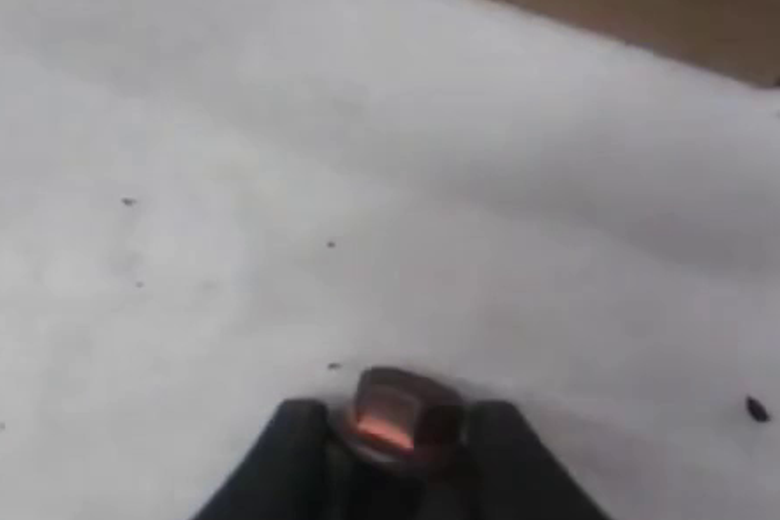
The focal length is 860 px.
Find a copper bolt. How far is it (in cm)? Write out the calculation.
Position in the image: (398, 409)
Edges: (354, 394), (455, 448)
Apparent size = sqrt((455 - 354)^2 + (448 - 394)^2) = 115 px
Real size ≈ 1.5 cm
Depth = focal length * real size / apparent size = 860 * 1.5 / 115 = 11.2 cm
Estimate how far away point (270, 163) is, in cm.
12.8
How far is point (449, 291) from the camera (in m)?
0.128
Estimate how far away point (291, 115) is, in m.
0.128
